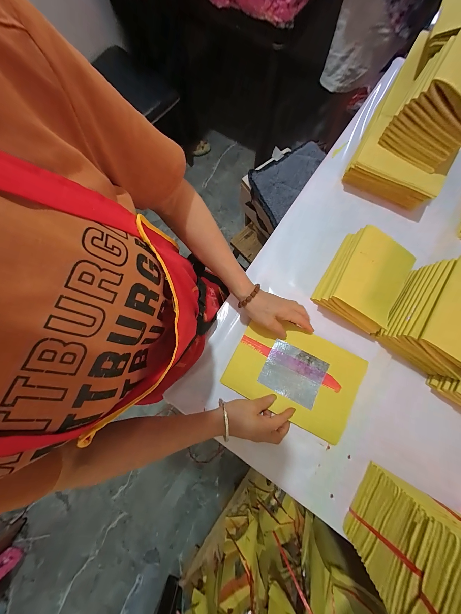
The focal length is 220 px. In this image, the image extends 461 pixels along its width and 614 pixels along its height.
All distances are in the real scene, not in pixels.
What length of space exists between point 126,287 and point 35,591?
2.026 m

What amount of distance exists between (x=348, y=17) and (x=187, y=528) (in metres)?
2.265

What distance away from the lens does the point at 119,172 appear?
0.670 ft

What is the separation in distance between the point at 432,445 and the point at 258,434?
0.323m

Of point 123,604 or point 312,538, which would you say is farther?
point 123,604

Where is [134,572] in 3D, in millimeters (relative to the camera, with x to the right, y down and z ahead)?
(-481, 1335, 1104)

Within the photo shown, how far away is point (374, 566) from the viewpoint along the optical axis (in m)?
0.292

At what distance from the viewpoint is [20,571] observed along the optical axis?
1157 mm

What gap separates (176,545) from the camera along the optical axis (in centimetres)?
111.9

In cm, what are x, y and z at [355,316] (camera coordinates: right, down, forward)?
(22.1, 1.8, 38.7)

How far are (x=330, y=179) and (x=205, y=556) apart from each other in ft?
5.338

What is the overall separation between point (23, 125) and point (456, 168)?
710 mm

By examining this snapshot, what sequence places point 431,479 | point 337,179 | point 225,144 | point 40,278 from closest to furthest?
point 40,278, point 431,479, point 337,179, point 225,144

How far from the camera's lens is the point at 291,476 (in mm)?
377

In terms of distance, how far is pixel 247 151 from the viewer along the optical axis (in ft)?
5.167

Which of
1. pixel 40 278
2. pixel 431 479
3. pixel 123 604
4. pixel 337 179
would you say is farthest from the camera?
pixel 123 604

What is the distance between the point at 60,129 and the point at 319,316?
43.6 cm

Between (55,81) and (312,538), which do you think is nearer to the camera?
(55,81)

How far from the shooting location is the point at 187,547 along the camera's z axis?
3.631 ft

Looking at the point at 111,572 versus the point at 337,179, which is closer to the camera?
the point at 337,179

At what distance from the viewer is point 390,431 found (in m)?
0.402

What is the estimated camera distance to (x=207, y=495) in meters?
1.166

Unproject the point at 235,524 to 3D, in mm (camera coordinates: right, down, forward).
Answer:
(23, 975, 982)
